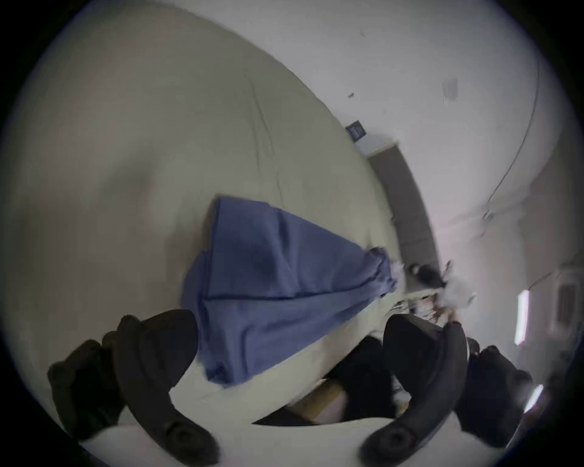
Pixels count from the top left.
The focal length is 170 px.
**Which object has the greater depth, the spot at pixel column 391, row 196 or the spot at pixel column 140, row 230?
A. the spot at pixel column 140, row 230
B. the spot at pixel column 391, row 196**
B

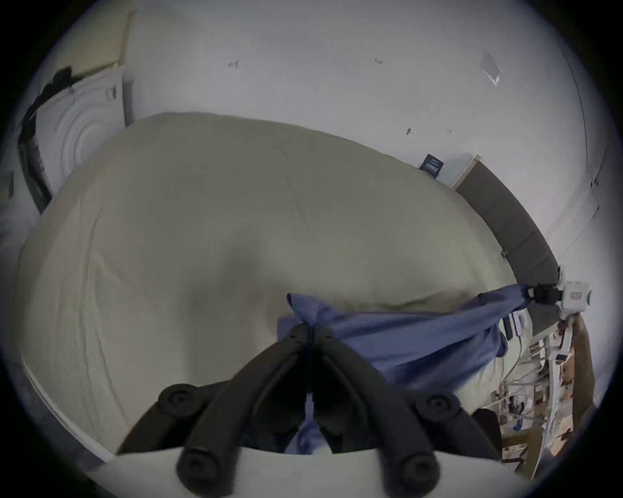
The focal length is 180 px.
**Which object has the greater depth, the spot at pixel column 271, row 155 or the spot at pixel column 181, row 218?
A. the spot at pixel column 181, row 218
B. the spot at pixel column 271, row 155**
B

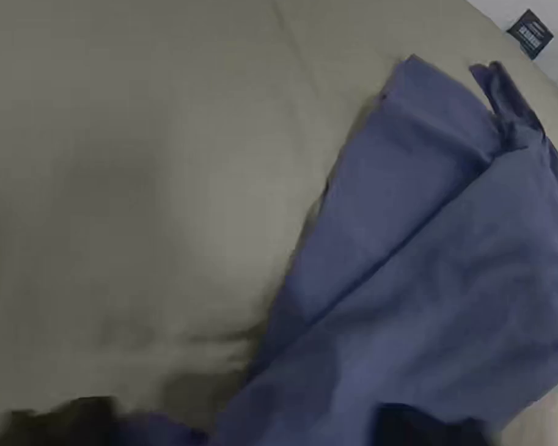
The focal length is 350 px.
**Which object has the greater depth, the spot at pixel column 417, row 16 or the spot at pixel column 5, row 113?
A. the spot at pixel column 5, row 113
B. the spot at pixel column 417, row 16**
B

